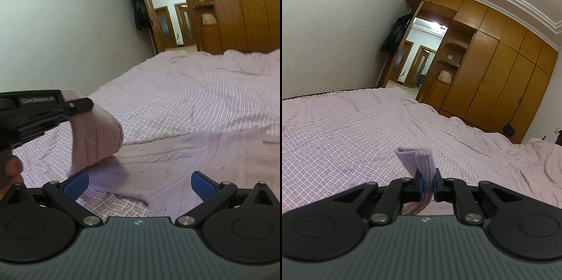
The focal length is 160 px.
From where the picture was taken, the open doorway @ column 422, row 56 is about 6.4m away.
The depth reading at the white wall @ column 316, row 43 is 1.2m.
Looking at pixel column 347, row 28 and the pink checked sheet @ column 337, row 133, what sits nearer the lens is the pink checked sheet @ column 337, row 133.
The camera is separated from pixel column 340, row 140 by 0.4m.
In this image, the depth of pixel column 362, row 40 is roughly 2.0m.
